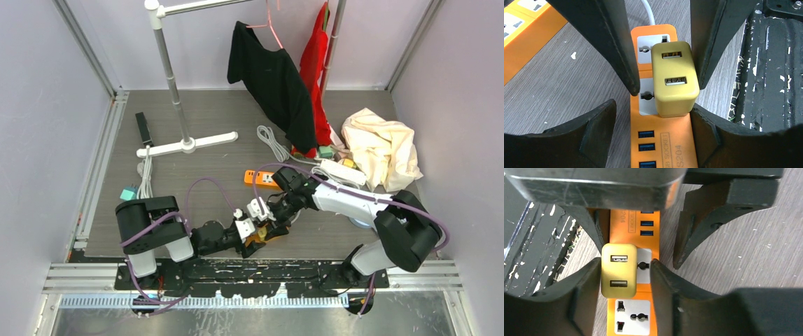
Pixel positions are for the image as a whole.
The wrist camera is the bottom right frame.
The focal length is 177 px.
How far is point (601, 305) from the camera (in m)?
0.201
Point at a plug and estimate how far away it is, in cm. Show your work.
Location: (619, 270)
Opposite edges: (618, 298), (620, 243)
Span in pixels = √((620 − 618)² + (298 − 243)²) = 55 px
Real span ≈ 3.9 cm
Depth = focal length × real span ÷ span in pixels = 177 × 3.9 ÷ 55 = 12.6 cm
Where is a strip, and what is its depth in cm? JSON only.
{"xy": [632, 315], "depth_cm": 16.6}
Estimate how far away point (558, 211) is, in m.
0.207
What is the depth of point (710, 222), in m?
0.116
